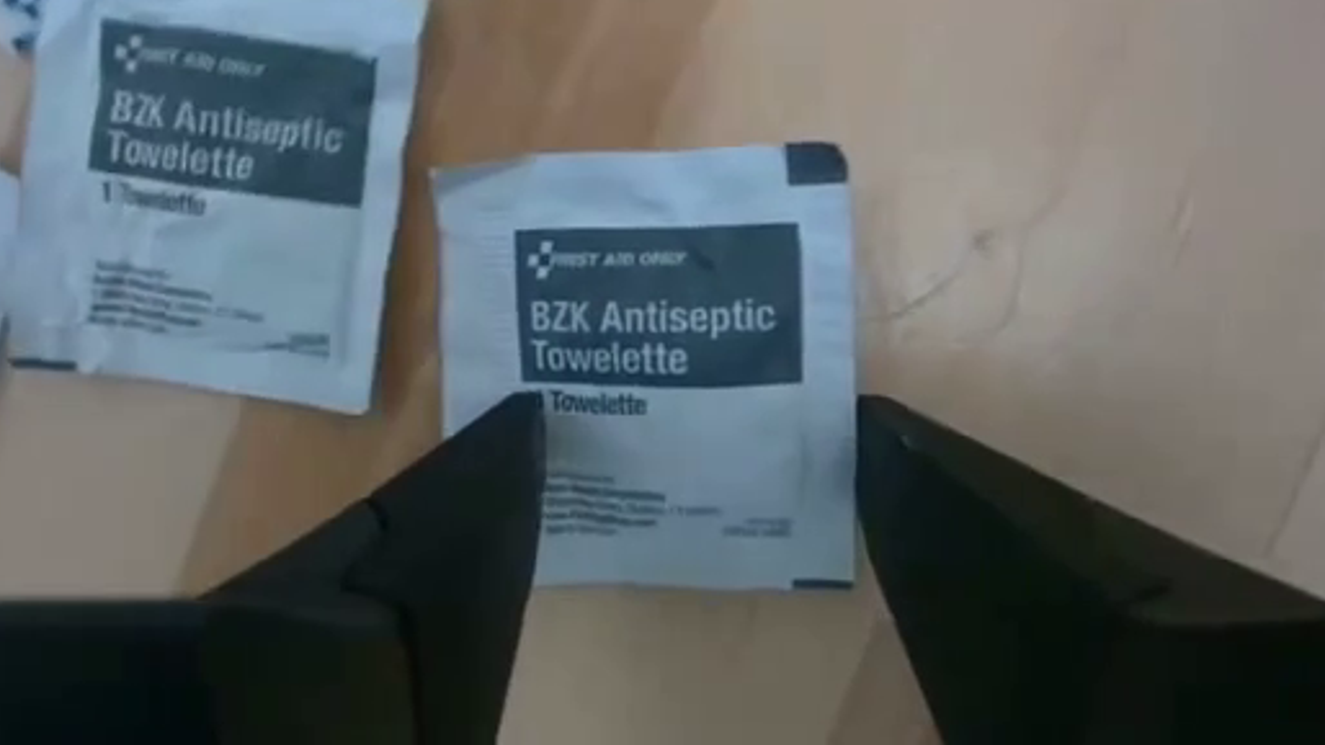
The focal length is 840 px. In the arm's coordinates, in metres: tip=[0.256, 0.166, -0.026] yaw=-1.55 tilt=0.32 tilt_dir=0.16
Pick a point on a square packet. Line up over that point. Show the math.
Square packet: at (658, 357)
Where the gripper would land: (700, 426)
Error right in the picture: about -0.006 m
Error up in the picture: about 0.010 m
Picture right, in the arm's axes = (cos(yaw), sin(yaw)) = (cos(-1.55), sin(-1.55)) = (0.021, -1.000)
Picture up, in the arm's axes = (-sin(yaw), cos(yaw)) = (1.000, 0.021)
Move = error right * picture right + error up * picture up = -0.006 * (0.021, -1.000) + 0.010 * (1.000, 0.021) = (0.010, 0.006) m
Goal = tip + move = (0.256, 0.166) + (0.010, 0.006) = (0.266, 0.172) m
Distance to move = sqrt(0.010^2 + 0.006^2) = 0.012 m
Lined up before the move (within 0.02 m)? 0.012 < 0.02, so yes
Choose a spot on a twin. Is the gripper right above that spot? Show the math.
Twin: at (217, 179)
Where the gripper would land: (700, 426)
Error right in the picture: about -0.058 m
Error up in the picture: about 0.031 m
Picture right, in the arm's axes = (cos(yaw), sin(yaw)) = (cos(-1.55), sin(-1.55)) = (0.021, -1.000)
Picture up, in the arm's axes = (-sin(yaw), cos(yaw)) = (1.000, 0.021)
Move = error right * picture right + error up * picture up = -0.058 * (0.021, -1.000) + 0.031 * (1.000, 0.021) = (0.030, 0.059) m
Goal = tip + move = (0.256, 0.166) + (0.030, 0.059) = (0.286, 0.225) m
Distance to move = sqrt(0.030^2 + 0.059^2) = 0.066 m
Lined up (within 0.02 m)? 0.066 >= 0.02, so no
